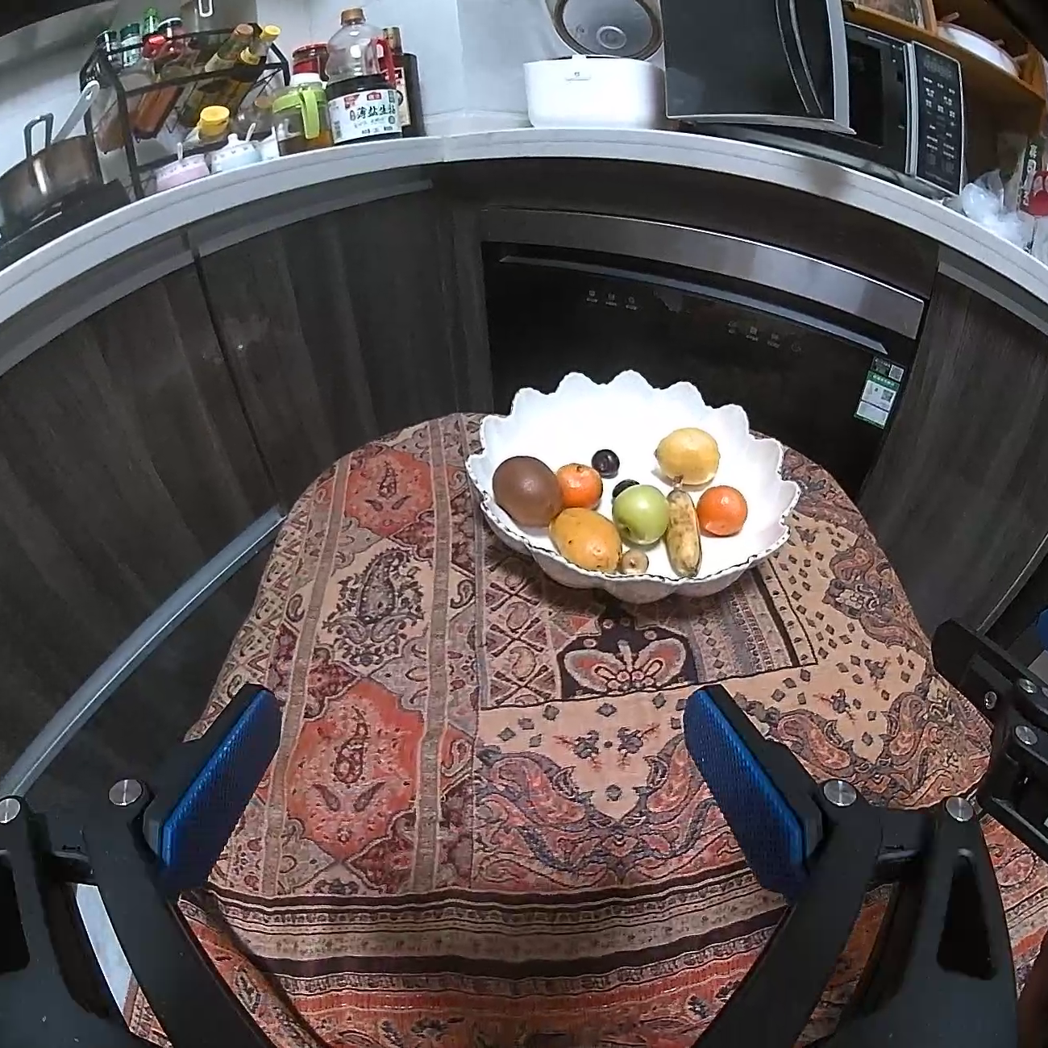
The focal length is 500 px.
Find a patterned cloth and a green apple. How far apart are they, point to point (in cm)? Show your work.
Patterned cloth: at (409, 726), depth ≈ 31.3 cm
Green apple: at (638, 516), depth ≈ 37.8 cm
Gap in the image plane ≈ 22.4 cm
Depth gap = 37.8 - 31.3 = 6.5 cm
Straight-line distance = sqrt(gap in the image plane^2 + depth gap^2) = sqrt(22.4^2 + 6.5^2) = 23.3 cm
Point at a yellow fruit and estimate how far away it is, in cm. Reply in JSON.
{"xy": [687, 456], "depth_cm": 42.0}
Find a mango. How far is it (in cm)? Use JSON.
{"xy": [585, 538], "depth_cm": 36.7}
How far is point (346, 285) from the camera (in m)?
0.520
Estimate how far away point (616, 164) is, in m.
0.439
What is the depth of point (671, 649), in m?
0.342
